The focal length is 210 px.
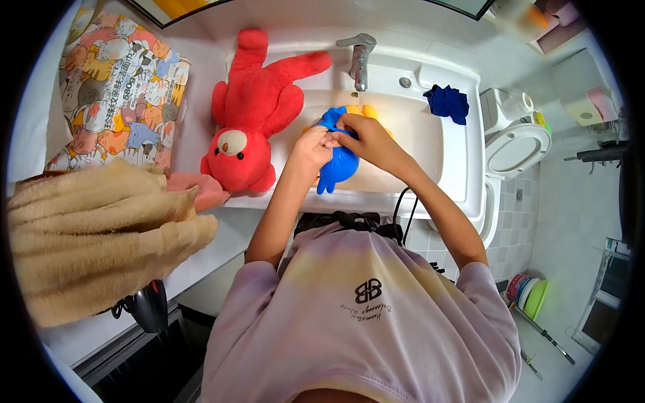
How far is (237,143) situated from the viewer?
1.420 feet

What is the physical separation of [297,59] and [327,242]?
45.3cm

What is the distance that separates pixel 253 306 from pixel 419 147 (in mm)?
597

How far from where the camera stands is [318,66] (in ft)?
1.52

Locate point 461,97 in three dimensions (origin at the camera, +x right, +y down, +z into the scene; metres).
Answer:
(0.439, -0.311, 0.478)

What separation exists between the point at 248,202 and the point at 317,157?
307mm

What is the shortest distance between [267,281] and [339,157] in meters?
0.22

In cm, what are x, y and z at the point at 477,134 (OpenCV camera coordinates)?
(47.0, -18.7, 46.5)

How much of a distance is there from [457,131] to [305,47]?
501 millimetres

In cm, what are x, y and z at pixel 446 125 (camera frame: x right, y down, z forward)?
(37.1, -21.3, 50.2)

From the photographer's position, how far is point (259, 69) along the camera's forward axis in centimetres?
42.9

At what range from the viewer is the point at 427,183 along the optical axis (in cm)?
26.4

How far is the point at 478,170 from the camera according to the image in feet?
1.55

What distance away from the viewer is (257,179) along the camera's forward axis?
49.3cm

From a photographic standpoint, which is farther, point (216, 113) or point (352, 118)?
point (216, 113)

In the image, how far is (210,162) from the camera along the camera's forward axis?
0.46 m

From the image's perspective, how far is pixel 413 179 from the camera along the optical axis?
10.40 inches

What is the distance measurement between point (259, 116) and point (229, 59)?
0.870 feet

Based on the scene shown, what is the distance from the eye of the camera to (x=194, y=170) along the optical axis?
456mm
